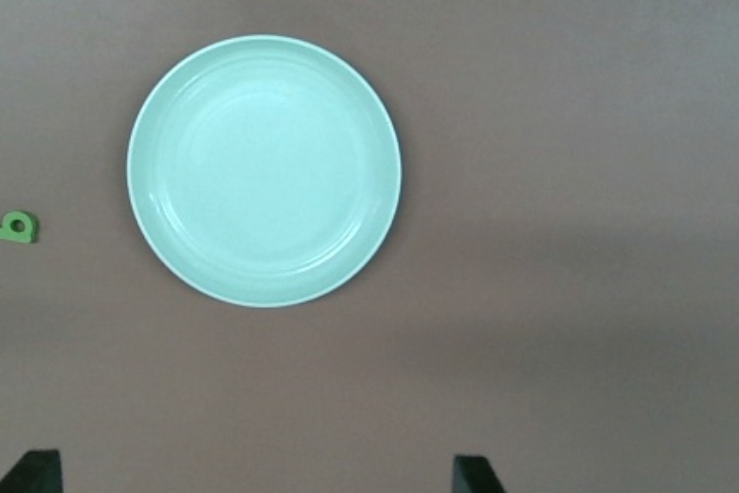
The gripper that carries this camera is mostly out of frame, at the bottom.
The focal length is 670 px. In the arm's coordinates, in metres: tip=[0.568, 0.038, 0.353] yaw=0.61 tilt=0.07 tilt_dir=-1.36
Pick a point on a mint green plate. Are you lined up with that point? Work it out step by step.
Mint green plate: pixel (265, 164)
Where the gripper would land: (300, 222)
Gap right in the picture ~ -0.026 m
Gap up in the picture ~ 0.046 m
Picture right, in the arm's axes = (cos(yaw), sin(yaw)) = (cos(0.61), sin(0.61)) = (0.820, 0.573)
Picture up, in the arm's axes = (-sin(yaw), cos(yaw)) = (-0.573, 0.820)
Move = gap right * picture right + gap up * picture up = -0.026 * (0.820, 0.573) + 0.046 * (-0.573, 0.820) = (-0.048, 0.023) m
Goal = tip + move = (0.568, 0.038) + (-0.048, 0.023) = (0.520, 0.061) m
Distance to move = sqrt((-0.048)**2 + 0.023**2) = 0.053 m
Lined up (within 0.02 m)? 0.053 >= 0.02, so no
